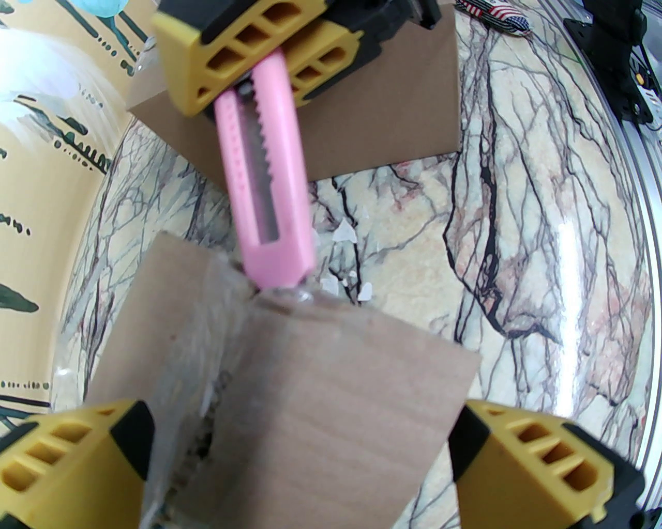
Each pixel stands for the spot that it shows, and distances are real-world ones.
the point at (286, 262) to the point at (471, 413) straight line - 69 millimeters
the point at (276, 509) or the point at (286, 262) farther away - the point at (286, 262)
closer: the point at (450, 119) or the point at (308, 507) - the point at (308, 507)
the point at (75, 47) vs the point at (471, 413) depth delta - 328 millimeters
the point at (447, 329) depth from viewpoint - 234 millimeters
